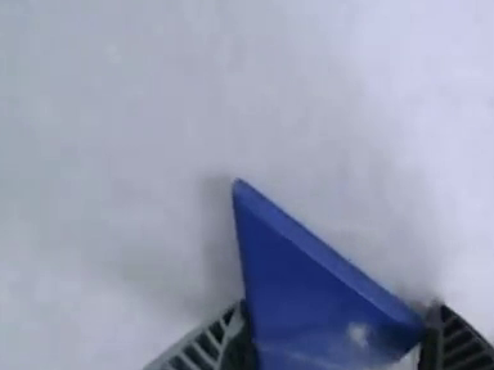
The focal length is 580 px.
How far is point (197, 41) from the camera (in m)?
0.099
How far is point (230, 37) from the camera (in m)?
0.099
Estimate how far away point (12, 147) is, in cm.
10.6
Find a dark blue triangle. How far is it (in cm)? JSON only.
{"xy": [328, 328], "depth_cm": 11.1}
